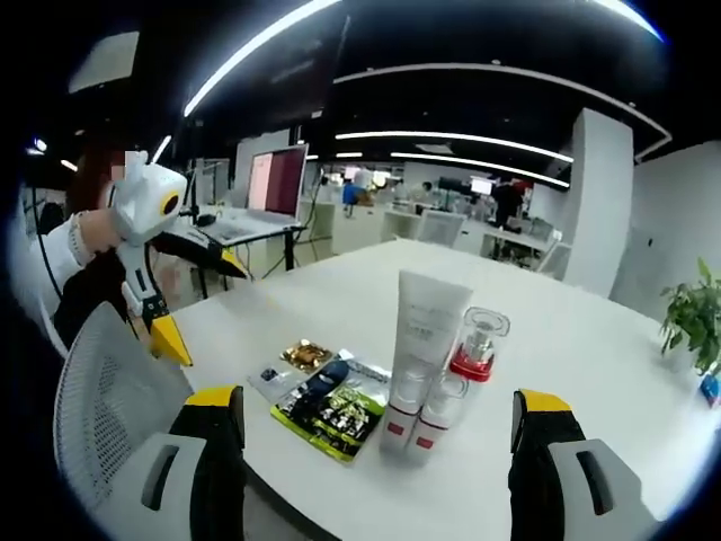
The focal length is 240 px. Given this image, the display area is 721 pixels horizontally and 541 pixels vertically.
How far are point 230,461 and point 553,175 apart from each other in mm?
5757

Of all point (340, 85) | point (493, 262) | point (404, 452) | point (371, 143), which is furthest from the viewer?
point (371, 143)

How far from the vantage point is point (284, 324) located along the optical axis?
42.8 cm

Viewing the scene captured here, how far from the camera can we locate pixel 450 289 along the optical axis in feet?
0.58

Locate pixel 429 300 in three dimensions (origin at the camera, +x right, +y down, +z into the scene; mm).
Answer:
(43, 15, 185)

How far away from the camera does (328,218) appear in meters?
3.56

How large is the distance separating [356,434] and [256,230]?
1.911 feet

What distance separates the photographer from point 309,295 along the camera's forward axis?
548mm

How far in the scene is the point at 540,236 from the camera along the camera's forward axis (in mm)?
2954

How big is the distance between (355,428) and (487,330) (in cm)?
18.5

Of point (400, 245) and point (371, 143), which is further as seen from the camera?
point (371, 143)

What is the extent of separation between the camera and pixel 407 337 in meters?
0.20

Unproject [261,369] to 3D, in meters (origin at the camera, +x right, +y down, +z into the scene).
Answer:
(-0.168, 0.130, 0.309)

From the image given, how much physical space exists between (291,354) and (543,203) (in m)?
5.54

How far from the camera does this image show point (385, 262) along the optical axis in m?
0.85

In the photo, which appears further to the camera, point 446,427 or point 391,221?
point 391,221

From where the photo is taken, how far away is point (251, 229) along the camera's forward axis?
2.014 ft

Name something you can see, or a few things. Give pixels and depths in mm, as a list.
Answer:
- red-collared pump bottle (477, 338): 172 mm
